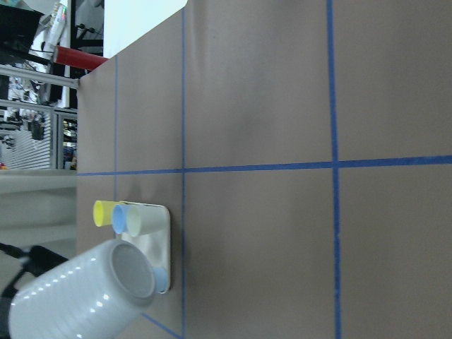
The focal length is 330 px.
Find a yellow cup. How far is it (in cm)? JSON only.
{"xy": [102, 208], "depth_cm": 93.7}
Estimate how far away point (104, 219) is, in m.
0.94
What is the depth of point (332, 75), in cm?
49.0
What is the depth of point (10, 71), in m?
1.22
